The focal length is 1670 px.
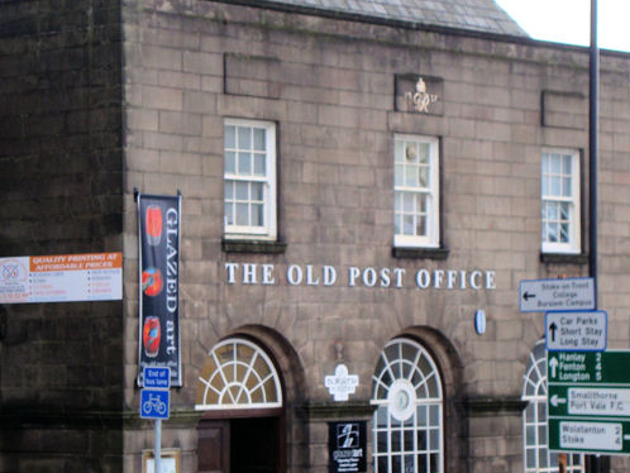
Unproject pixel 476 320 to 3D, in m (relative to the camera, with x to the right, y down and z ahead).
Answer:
(2.45, 1.28, 25.29)

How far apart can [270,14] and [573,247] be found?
673cm

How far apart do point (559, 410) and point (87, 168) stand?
691cm

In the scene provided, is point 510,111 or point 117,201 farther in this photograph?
point 510,111

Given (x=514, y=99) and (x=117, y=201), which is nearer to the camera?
(x=117, y=201)

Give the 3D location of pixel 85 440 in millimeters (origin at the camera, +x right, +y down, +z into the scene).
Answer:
(-2976, 2648, 21580)

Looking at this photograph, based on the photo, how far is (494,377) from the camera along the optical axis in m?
25.4

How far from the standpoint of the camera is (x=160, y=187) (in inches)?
862

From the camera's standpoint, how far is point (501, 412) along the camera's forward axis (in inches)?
1002

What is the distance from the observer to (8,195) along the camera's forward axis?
22527 millimetres

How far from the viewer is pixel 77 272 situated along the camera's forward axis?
21.8 meters

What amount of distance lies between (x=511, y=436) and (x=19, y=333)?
7.93 m

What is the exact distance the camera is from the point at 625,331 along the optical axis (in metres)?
27.0

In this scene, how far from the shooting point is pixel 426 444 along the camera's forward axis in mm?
25022

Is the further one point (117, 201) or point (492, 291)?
point (492, 291)

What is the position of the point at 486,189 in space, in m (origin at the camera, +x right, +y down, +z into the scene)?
(2.62, -0.73, 25.48)

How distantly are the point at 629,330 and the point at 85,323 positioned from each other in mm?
9720

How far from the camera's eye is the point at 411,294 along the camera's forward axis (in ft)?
80.6

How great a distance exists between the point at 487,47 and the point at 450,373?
5.03 meters

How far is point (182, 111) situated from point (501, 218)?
234 inches

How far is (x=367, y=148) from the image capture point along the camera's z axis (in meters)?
24.2
